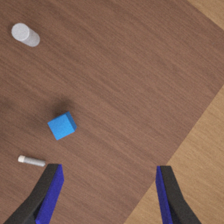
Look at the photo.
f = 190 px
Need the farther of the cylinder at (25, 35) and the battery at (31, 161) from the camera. The battery.
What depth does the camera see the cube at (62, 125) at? About 32.0 cm.
